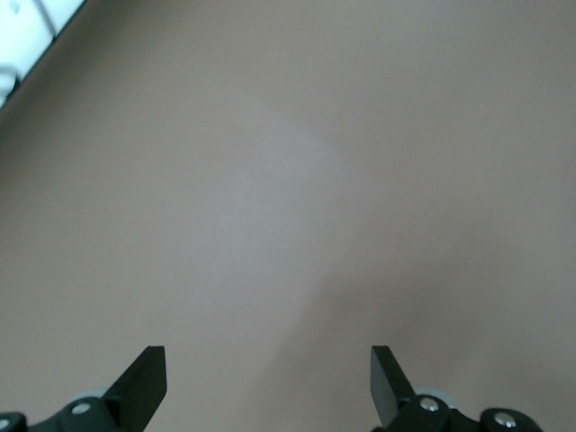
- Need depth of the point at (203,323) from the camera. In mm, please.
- 440mm
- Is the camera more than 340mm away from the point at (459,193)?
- yep
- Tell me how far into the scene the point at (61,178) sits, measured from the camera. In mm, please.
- 470mm
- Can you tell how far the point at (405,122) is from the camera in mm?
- 461mm
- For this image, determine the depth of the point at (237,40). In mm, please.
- 486mm
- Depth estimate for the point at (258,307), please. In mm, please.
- 440mm
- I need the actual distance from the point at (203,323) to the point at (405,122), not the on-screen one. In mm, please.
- 369mm
